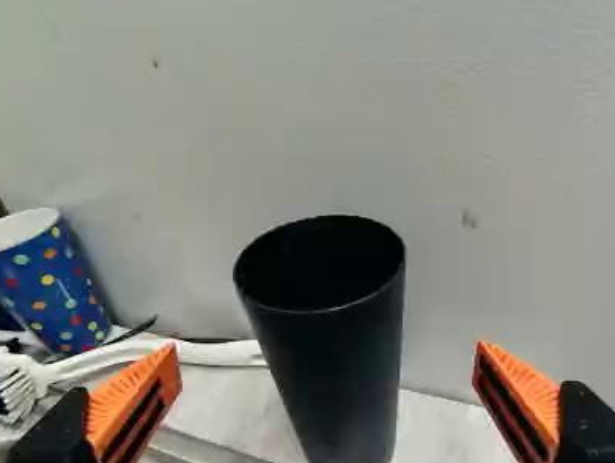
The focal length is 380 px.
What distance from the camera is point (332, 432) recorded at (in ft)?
0.67

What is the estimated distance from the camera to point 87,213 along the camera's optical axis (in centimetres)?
37.1

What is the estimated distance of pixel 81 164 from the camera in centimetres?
34.0

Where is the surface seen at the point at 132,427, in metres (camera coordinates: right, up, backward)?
(-0.065, -0.073, -0.135)

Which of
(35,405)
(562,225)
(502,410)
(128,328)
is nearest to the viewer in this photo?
(502,410)

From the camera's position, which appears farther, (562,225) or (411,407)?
(411,407)

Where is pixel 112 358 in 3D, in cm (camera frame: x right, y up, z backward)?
(-19.3, -12.6, -36.8)

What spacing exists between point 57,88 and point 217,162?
0.15 metres

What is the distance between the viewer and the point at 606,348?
0.703ft

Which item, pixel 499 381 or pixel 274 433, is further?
pixel 274 433

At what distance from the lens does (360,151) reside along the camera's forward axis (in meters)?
0.23

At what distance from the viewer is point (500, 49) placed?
0.576 feet

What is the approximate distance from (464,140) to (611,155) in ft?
0.22

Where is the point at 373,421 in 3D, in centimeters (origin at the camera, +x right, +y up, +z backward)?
(3.8, -10.9, -20.3)

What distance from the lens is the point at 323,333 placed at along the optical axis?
0.16m

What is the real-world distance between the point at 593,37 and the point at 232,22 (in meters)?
0.18

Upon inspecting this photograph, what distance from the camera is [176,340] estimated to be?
37.1 centimetres

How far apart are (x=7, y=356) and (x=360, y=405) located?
34.0cm

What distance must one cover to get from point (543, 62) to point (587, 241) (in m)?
0.10

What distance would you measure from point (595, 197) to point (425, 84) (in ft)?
0.34

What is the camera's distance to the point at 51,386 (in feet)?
1.17

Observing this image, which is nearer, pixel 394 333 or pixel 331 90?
pixel 394 333

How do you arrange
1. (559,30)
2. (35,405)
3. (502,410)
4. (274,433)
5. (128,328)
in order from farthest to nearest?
(128,328) > (35,405) > (274,433) > (559,30) > (502,410)
